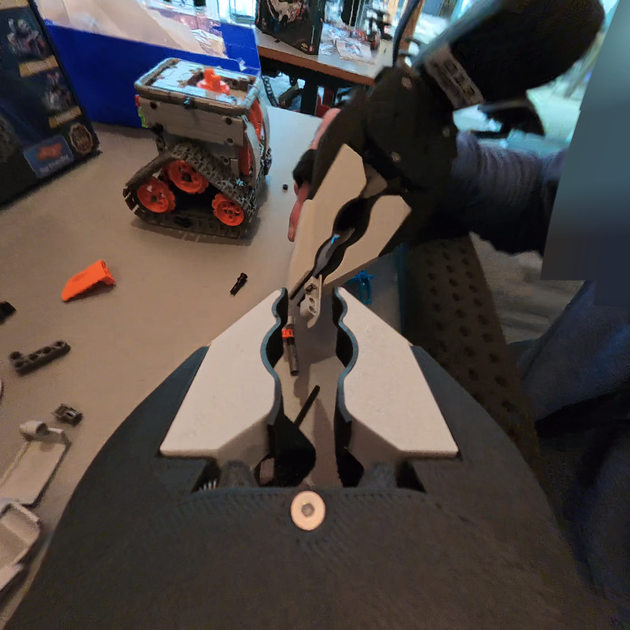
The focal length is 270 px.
The picture puts the grey worktop @ 160,293 at a depth of 0.25 m.
The distance from the camera to the spot at pixel 277,24 comes out to 1.35 m.
The z-distance from the camera to the spot at pixel 219,316 is 0.24 m.
When the spot at pixel 459,94 and the spot at pixel 386,44 are compared by distance to the camera, the closer is the spot at pixel 459,94.
